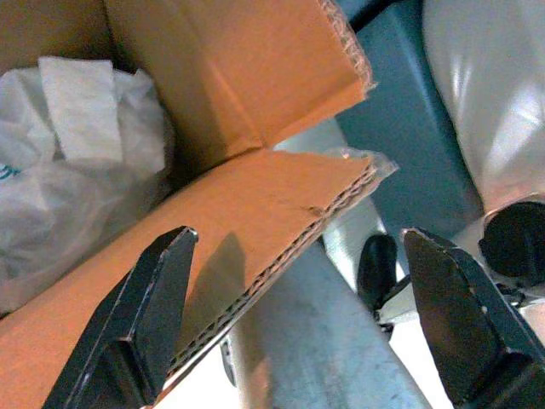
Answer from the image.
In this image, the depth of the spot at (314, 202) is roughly 116 mm.
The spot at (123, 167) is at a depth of 294 mm.
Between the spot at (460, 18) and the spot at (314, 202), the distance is 382 mm.
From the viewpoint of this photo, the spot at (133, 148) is 303 mm away.
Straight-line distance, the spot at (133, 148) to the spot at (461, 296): 288 mm.
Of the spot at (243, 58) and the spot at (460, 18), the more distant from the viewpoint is the spot at (460, 18).
